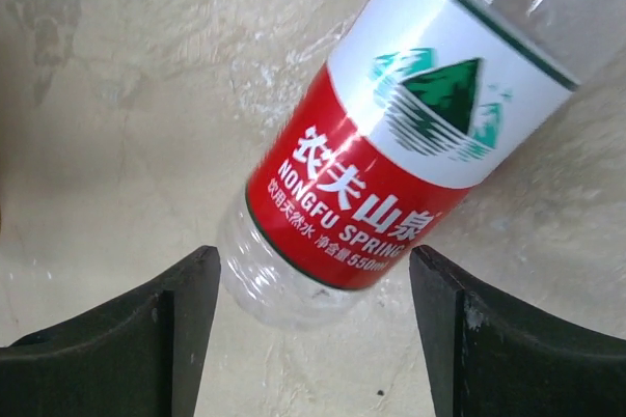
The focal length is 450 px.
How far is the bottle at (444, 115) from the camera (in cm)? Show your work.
Physical span ≈ 5.4 cm
Edge pixels: (355, 23), (494, 167)
Span in the image = √((494 - 355)² + (167 - 23)²) = 200 px
Depth = focal length · physical span / span in the image = 450 · 5.4 / 200 = 12.2 cm
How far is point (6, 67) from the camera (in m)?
0.326
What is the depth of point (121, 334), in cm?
7.7
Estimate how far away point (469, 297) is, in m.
0.096
